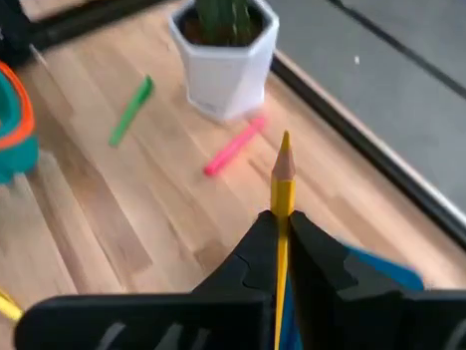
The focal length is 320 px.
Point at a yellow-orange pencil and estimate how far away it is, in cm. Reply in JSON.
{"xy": [282, 180], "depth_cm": 9.7}
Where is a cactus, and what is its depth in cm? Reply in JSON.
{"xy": [220, 5], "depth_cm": 37.5}
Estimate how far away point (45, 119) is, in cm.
50.0
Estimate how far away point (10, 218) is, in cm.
41.8
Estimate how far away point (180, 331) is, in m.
0.04
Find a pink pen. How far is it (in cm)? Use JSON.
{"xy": [231, 150], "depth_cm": 47.0}
